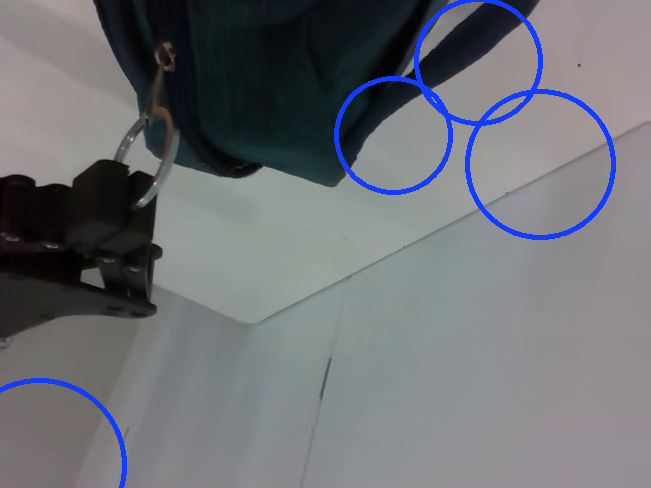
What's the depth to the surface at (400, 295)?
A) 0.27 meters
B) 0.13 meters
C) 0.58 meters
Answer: C
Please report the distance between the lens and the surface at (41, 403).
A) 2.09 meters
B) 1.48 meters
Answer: B
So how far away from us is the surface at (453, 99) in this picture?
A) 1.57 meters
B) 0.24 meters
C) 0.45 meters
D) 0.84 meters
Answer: C
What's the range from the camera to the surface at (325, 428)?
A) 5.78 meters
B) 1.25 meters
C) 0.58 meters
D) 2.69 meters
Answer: C
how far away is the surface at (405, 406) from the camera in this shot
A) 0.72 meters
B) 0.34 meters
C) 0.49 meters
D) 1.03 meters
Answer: C
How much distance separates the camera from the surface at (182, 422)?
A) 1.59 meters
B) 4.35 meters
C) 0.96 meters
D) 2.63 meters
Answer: C
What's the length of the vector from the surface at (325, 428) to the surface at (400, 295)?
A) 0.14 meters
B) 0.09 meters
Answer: A
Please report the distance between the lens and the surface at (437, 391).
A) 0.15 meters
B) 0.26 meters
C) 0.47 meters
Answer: C
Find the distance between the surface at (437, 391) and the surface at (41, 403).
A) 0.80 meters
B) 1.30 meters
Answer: B
